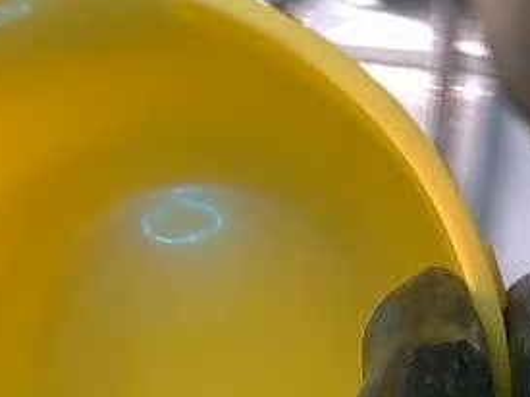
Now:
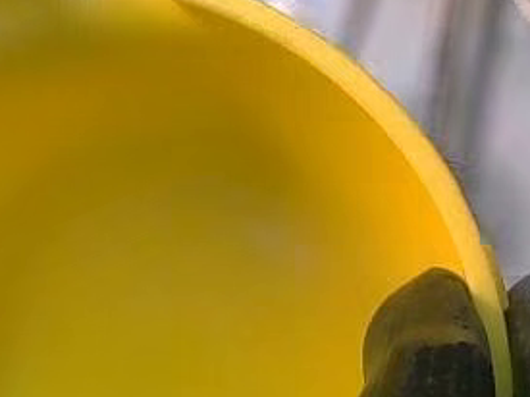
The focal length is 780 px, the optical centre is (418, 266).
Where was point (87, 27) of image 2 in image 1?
moved
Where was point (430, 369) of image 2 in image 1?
on the gripper
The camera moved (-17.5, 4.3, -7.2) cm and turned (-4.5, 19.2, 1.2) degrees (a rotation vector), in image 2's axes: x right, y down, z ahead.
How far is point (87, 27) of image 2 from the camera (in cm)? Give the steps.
Same point in image 1: it moved, so can't triangulate
Estimated depth ≈ 12.3 cm
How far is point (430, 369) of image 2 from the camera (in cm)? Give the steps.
Same point in image 1: it moves with the camera, so can't triangulate
Estimated depth ≈ 7.1 cm
